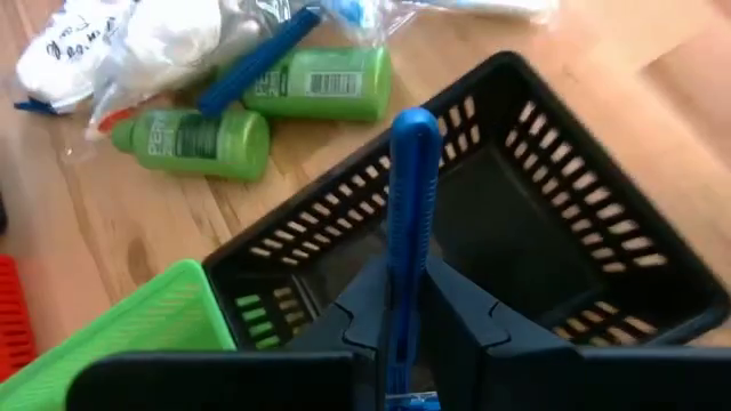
The black basket at 537,230 is at a depth of 7 inches.
Measured from the camera, the slim blue tube at 411,184 is 3 inches away.
The estimated depth of point 307,264 from the camera is 8 inches.
The estimated depth of point 356,232 from the camera is 7 inches.
Between point 319,199 and point 455,22, the one closer to the camera is point 319,199.
Of point 294,227 and point 442,50, the camera is closer to point 294,227.
Point 451,128 sits 6 inches from the camera.
